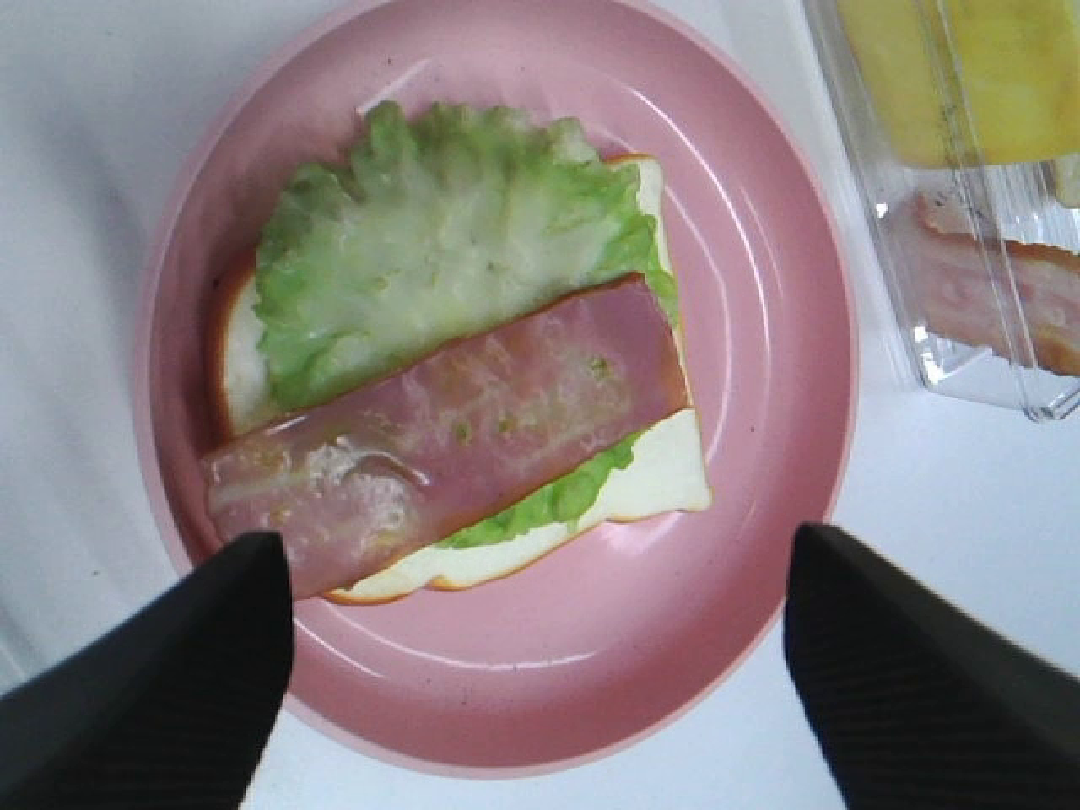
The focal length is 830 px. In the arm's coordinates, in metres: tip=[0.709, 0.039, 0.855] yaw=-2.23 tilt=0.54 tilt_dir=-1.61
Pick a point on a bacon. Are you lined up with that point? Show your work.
Bacon: pixel (446, 432)
Where the gripper would land: (369, 480)
Gap right in the picture ~ 0.018 m
Gap up in the picture ~ 0.011 m
Picture right, in the arm's axes = (cos(yaw), sin(yaw)) = (cos(-2.23), sin(-2.23)) = (-0.612, -0.790)
Picture up, in the arm's axes = (-sin(yaw), cos(yaw)) = (0.790, -0.612)
Move = gap right * picture right + gap up * picture up = 0.018 * (-0.612, -0.790) + 0.011 * (0.790, -0.612) = (-0.002, -0.021) m
Goal = tip + move = (0.709, 0.039) + (-0.002, -0.021) = (0.707, 0.018) m
Distance to move = sqrt((-0.002)**2 + (-0.021)**2) = 0.021 m
Lined up (within 0.02 m)? 0.021 >= 0.02, so no
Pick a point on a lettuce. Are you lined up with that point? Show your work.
Lettuce: pixel (431, 237)
Where the gripper would land: (369, 480)
Gap right in the picture ~ 0.016 m
Gap up in the picture ~ 0.059 m
Picture right, in the arm's axes = (cos(yaw), sin(yaw)) = (cos(-2.23), sin(-2.23)) = (-0.612, -0.790)
Picture up, in the arm's axes = (-sin(yaw), cos(yaw)) = (0.790, -0.612)
Move = gap right * picture right + gap up * picture up = 0.016 * (-0.612, -0.790) + 0.059 * (0.790, -0.612) = (0.037, -0.049) m
Goal = tip + move = (0.709, 0.039) + (0.037, -0.049) = (0.746, -0.010) m
Distance to move = sqrt(0.037**2 + (-0.049)**2) = 0.061 m
Lined up (within 0.02 m)? 0.061 >= 0.02, so no
